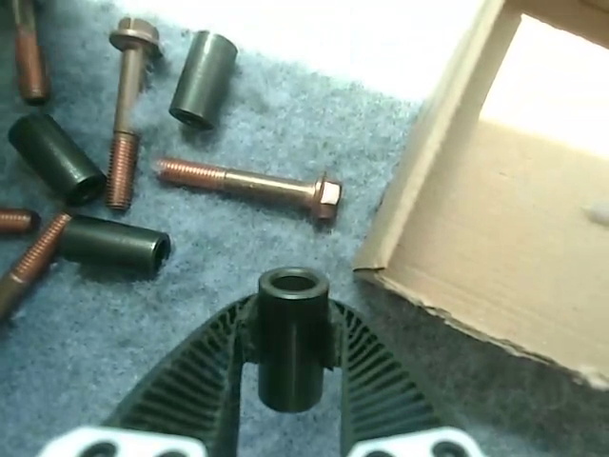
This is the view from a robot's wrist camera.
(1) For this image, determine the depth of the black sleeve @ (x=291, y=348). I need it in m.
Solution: 0.106
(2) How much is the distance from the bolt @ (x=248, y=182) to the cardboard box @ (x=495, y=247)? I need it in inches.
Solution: 4.0
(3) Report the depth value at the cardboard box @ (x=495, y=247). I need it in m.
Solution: 0.173
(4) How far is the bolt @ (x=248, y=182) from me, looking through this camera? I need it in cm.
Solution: 16.7
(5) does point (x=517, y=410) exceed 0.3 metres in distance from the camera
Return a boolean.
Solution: False
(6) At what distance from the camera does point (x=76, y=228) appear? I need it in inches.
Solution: 6.2
